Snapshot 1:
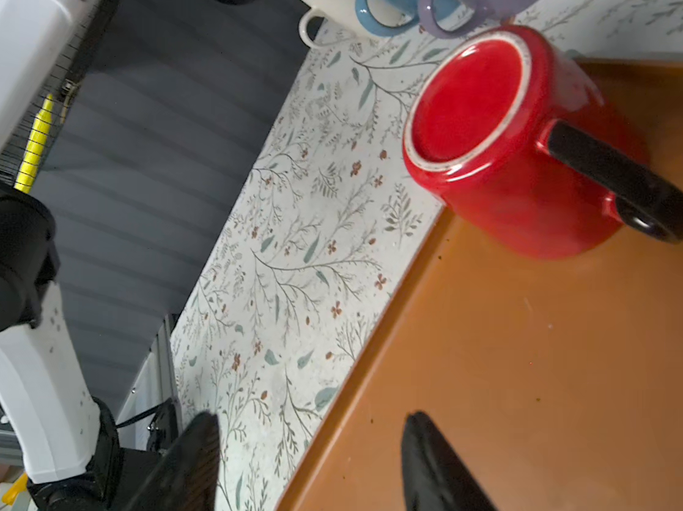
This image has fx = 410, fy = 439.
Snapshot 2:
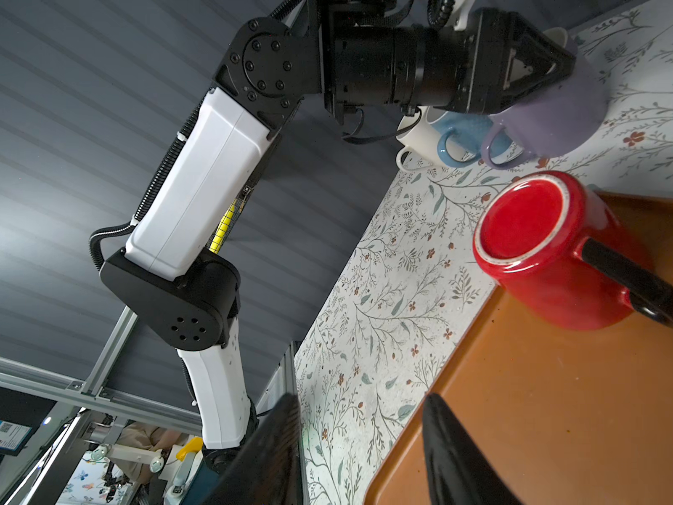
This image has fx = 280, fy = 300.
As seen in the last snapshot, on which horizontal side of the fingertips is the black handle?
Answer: Right
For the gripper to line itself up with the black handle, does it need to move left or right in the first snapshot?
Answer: Right
